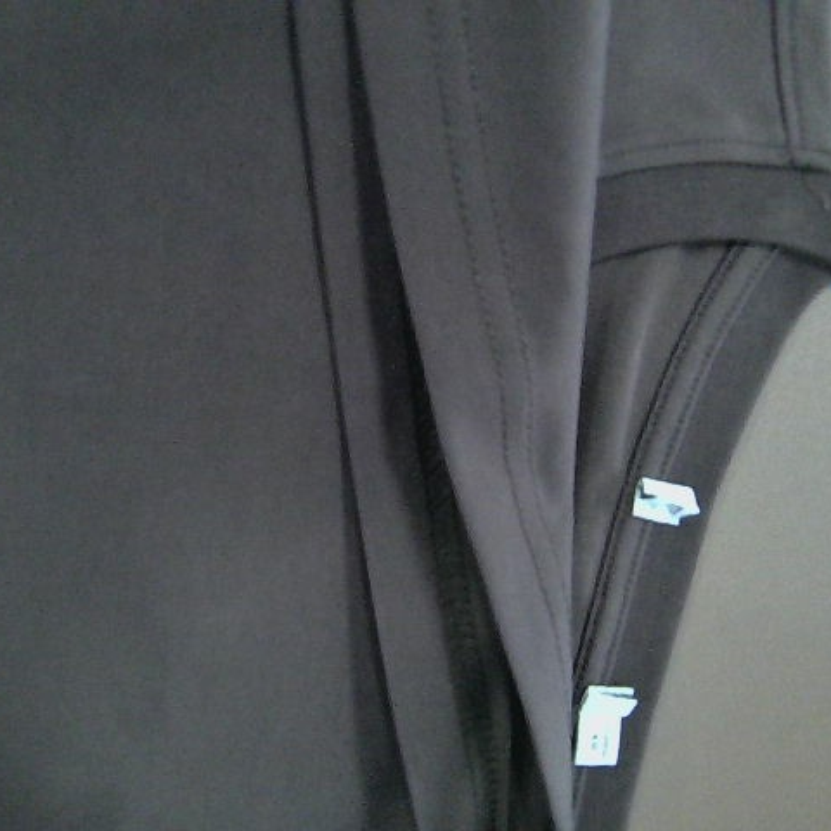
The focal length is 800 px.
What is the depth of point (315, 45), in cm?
15.1
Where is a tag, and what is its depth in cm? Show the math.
Pixel: (665, 502)
Opposite edges: (636, 497), (699, 509)
Span in pixels = √((699 − 636)² + (509 − 497)²) = 64 px
Physical span ≈ 1.5 cm
Distance = focal length × physical span / span in pixels = 800 × 1.5 / 64 = 18.8 cm
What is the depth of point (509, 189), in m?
0.16
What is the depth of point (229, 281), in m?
0.16
